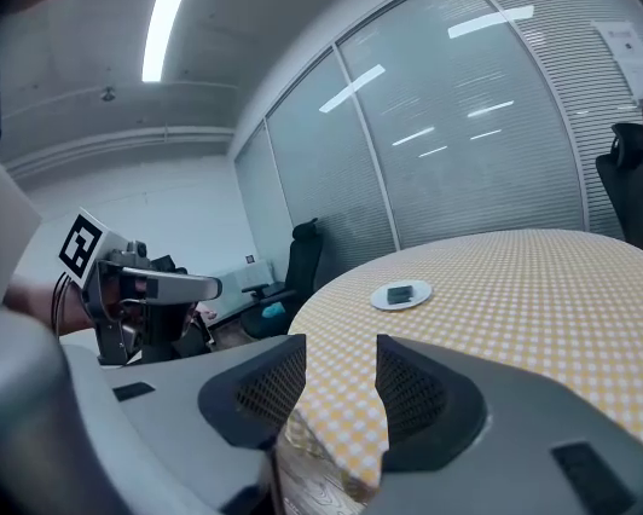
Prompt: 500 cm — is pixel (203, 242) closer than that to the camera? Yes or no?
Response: yes

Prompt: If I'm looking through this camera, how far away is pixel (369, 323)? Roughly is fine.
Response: Roughly 36 cm from the viewpoint.

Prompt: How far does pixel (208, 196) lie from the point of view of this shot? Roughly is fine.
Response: Somewhere near 237 cm.

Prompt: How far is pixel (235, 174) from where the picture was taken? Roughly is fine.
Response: Depth: 254 cm.

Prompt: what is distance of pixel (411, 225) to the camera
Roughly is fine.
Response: I'd estimate 102 cm.

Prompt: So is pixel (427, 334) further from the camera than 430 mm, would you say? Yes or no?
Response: no

